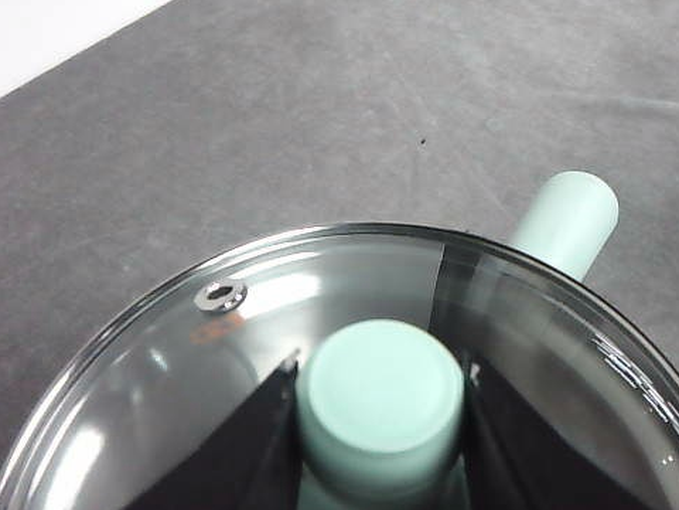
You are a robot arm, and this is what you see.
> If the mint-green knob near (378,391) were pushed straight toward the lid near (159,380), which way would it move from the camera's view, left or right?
left
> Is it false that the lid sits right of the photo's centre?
yes
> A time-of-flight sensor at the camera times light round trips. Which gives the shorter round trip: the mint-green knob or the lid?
the mint-green knob
